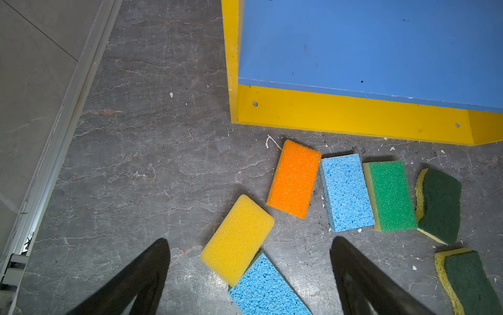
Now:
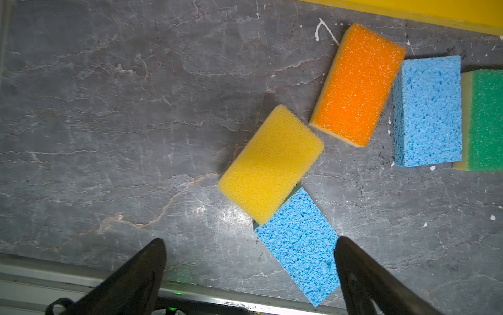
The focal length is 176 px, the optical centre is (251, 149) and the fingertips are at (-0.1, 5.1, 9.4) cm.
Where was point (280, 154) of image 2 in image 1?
[244, 229]
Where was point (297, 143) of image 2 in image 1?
[255, 220]
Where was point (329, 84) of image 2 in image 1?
[275, 178]
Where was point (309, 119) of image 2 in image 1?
[266, 200]
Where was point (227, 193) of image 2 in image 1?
[207, 262]
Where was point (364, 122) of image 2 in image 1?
[301, 201]
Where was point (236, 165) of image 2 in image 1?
[213, 239]
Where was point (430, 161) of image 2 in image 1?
[353, 226]
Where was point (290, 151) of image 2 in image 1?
[251, 226]
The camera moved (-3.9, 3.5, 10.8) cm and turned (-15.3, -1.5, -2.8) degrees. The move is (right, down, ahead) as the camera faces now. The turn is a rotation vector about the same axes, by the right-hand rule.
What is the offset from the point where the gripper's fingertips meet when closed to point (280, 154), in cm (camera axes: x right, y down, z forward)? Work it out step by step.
Match in image 1: (244, 229)
Lens distortion: small
With the camera's turn undone = (244, 229) rotated by (15.3, 1.5, 2.8) degrees = (247, 177)
Shift in x = 247 - 280 = -33 px
Pixels from centre = 247 - 251 = -4 px
Depth = (focal length · move right - pixels from centre · move ahead) / shift = (176 · (-3.9) - (-4) · 10.8) / (-33) = (-686.4 - (-43.2)) / (-33) = -643.2 / (-33) = 19.5 cm
Right of the camera = (x - centre x) · depth / focal length = (280 - 251) · 19.5 / 176 = 3.2 cm
Down from the camera = (y - centre y) · depth / focal length = (154 - 149) · 19.5 / 176 = 0.6 cm
From the fingertips = (right, down, depth) - fingertips = (3.2, 0.6, 19.5) - (-0.1, 5.1, 9.4) = (3.3, -4.5, 10.1) cm
Between the fingers? no
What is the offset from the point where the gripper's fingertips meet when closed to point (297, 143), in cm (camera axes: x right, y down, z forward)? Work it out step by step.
Match in image 1: (255, 220)
Lens distortion: small
With the camera's turn undone = (255, 220) rotated by (15.3, 1.5, 2.8) degrees = (257, 170)
Shift in x = 257 - 297 = -40 px
Pixels from centre = 257 - 251 = 6 px
Depth = (focal length · move right - pixels from centre · move ahead) / shift = (176 · (-3.9) - 6 · 10.8) / (-40) = (-686.4 - 64.8) / (-40) = -751.2 / (-40) = 18.8 cm
Right of the camera = (x - centre x) · depth / focal length = (297 - 251) · 18.8 / 176 = 4.9 cm
Down from the camera = (y - centre y) · depth / focal length = (143 - 149) · 18.8 / 176 = -0.6 cm
From the fingertips = (right, down, depth) - fingertips = (4.9, -0.6, 18.8) - (-0.1, 5.1, 9.4) = (5.0, -5.7, 9.4) cm
Between the fingers? no
